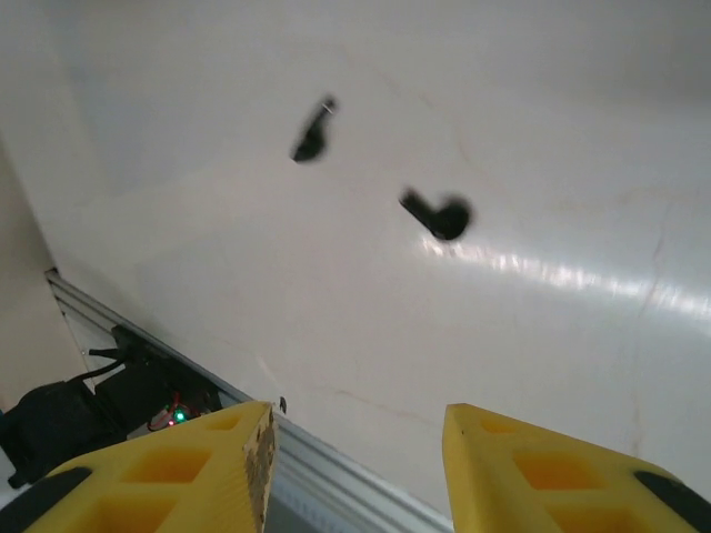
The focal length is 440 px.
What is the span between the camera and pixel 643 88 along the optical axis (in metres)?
0.127

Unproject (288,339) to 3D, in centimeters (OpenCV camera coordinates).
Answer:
(-4.5, 5.2, 30.6)

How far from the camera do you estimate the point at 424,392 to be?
241 millimetres

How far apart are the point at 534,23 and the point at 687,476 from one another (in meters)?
0.178

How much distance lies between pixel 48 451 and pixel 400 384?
13.27 inches

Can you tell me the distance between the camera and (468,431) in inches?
2.99

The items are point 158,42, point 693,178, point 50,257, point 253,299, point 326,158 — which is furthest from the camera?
point 50,257

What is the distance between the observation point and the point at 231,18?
215 millimetres

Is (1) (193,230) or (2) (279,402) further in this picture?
(2) (279,402)

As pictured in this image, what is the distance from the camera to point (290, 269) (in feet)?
0.886

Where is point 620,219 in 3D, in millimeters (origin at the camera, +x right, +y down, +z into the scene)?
(90, -15, 145)

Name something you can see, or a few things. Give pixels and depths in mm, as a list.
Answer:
- black earbuds (312, 132): 207 mm

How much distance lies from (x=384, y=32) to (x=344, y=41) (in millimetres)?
20

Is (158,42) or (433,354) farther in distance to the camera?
(158,42)

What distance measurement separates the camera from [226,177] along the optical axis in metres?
0.272

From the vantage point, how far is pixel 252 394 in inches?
14.92

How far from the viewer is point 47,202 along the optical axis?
511mm

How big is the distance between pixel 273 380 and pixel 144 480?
28.5cm
